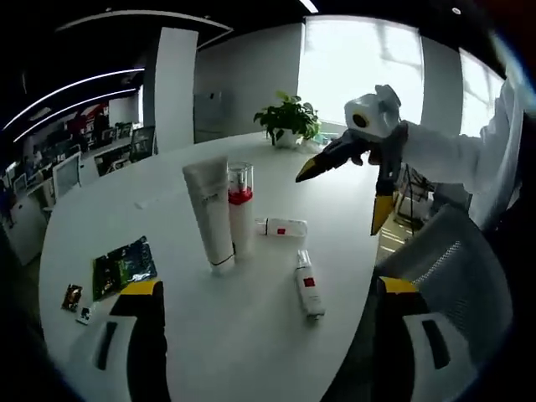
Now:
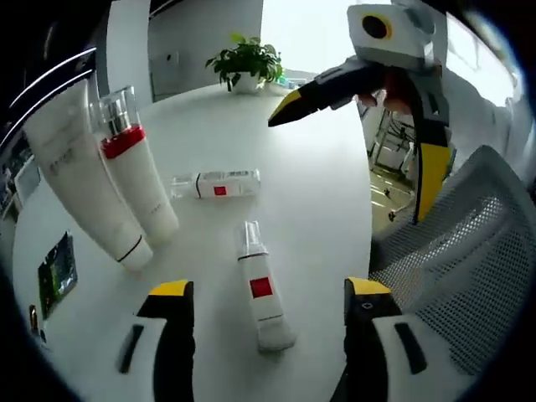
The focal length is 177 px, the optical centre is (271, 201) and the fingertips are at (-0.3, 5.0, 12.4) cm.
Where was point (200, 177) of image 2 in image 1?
[268, 221]
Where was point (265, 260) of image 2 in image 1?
[310, 269]
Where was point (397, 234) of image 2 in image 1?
[392, 263]
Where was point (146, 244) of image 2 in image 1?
[232, 258]
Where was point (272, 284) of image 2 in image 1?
[314, 281]
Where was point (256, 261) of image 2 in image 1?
[305, 270]
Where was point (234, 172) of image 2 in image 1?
[292, 221]
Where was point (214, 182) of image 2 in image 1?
[278, 225]
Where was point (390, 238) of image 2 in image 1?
[387, 268]
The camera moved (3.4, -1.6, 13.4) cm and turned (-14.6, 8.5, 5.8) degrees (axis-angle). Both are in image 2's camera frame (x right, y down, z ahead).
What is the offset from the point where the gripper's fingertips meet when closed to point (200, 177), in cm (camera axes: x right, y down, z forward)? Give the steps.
In image 1: (268, 221)
Lens distortion: too large to triangulate
Depth ≈ 21.5 cm
Right of the camera ≈ -9.1 cm
Down from the camera ≈ -3.0 cm
Offset = (right, down, depth) - fingertips = (-9.1, -3.0, 21.5) - (-0.3, 5.0, 12.4) = (-8.8, -8.0, 9.1) cm
Is that point where the fingertips would close? no
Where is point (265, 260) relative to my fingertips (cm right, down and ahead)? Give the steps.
In image 1: (310, 269)
Lens distortion: too large to triangulate
Depth ≈ 14.1 cm
Right of the camera ≈ -0.5 cm
Down from the camera ≈ 4.9 cm
Offset = (right, down, depth) - fingertips = (-0.5, 4.9, 14.1) - (-0.3, 5.0, 12.4) = (-0.2, -0.1, 1.7) cm
Is that point where the fingertips would close? no
